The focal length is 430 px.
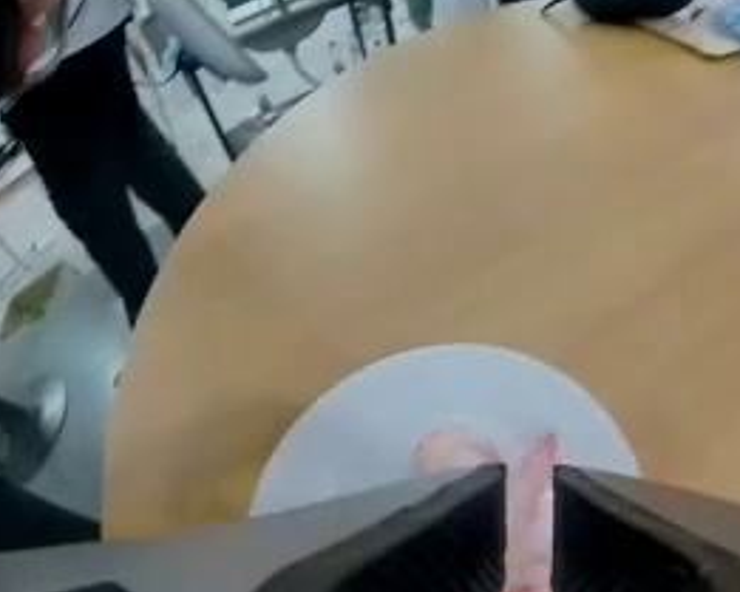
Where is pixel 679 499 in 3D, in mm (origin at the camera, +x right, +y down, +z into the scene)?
(64, 48, 73)

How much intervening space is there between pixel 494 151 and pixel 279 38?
187.0cm

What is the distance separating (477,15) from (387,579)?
627mm

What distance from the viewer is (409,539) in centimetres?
7.9

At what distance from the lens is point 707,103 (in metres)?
0.250

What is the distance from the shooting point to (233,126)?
2186mm

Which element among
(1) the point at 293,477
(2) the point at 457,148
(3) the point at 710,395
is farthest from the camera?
(2) the point at 457,148

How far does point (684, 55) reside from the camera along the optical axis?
30.4 centimetres

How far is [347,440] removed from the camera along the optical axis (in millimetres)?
187

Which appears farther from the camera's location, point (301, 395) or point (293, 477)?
point (301, 395)

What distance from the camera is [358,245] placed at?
27.2cm

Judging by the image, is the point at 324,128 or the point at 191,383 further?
the point at 324,128

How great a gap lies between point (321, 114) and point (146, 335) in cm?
25.4

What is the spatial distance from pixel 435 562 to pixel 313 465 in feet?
0.355

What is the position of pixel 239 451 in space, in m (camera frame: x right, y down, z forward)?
(-0.064, 0.073, 0.211)

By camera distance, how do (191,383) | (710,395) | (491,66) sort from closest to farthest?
(710,395), (191,383), (491,66)

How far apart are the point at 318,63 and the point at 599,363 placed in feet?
7.840

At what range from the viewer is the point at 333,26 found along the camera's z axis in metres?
2.129

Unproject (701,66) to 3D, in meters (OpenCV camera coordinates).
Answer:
(0.298, -0.224, 0.285)

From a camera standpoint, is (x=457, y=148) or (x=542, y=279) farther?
(x=457, y=148)

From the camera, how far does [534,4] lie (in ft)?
1.602

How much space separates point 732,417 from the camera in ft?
0.421

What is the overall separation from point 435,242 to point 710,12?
40.6 centimetres
